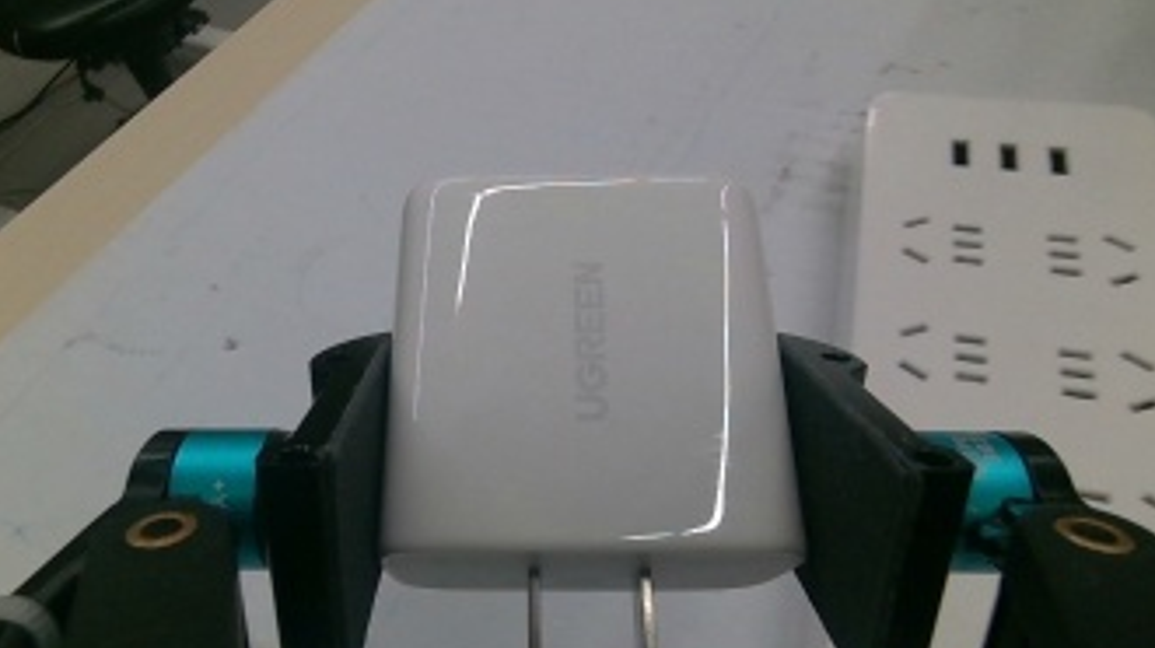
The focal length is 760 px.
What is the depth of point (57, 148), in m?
1.502
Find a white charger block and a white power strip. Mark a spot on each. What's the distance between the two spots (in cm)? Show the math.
White charger block: pixel (589, 464), depth ≈ 8.8 cm
White power strip: pixel (1023, 316), depth ≈ 20.7 cm
Difference in the image plane ≈ 13.5 cm
Depth difference = 20.7 − 8.8 = 11.9 cm
Distance = √(difference in the image plane² + depth difference²) = √(13.5² + 11.9²) = 18.0 cm
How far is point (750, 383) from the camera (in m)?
0.091
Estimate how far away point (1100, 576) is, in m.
0.061
